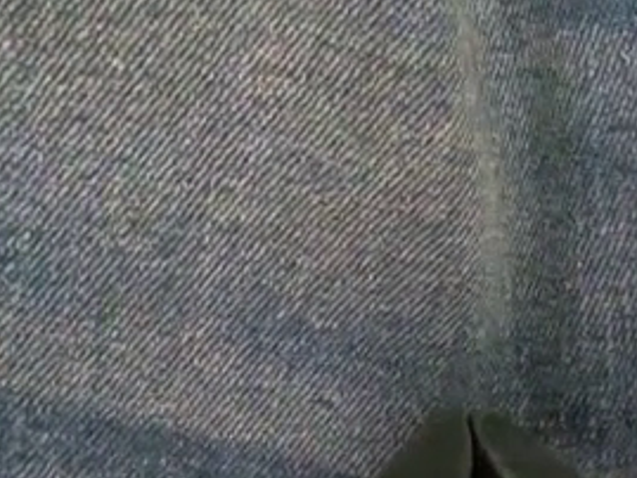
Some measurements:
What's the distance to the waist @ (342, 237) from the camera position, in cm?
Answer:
Around 11 centimeters
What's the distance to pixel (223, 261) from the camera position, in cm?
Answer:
Around 10 centimeters
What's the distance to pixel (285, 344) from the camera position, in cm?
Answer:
Around 10 centimeters
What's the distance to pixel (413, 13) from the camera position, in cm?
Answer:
Around 11 centimeters
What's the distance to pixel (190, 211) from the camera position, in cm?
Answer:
Around 10 centimeters
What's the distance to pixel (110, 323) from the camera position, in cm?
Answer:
Around 10 centimeters
